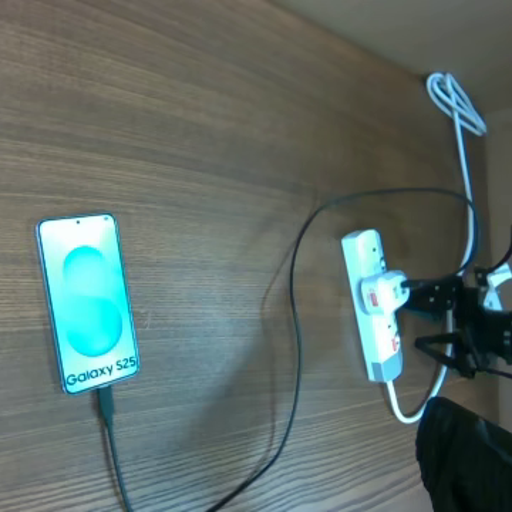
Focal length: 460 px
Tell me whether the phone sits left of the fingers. yes
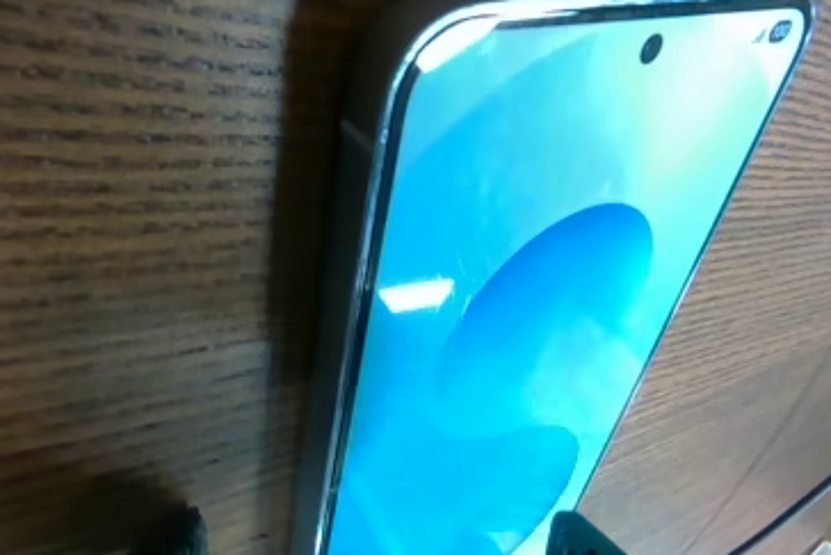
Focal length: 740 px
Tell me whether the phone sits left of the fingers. no
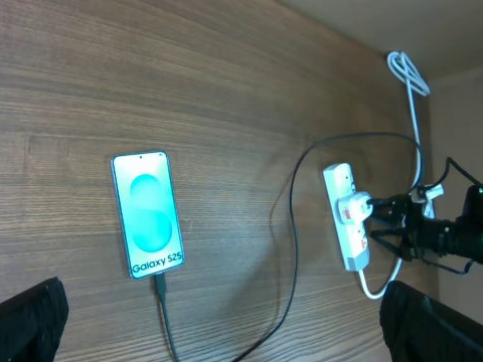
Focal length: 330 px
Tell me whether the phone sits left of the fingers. yes
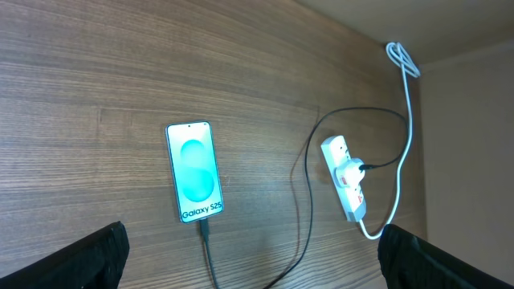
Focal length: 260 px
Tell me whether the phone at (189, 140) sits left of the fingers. yes
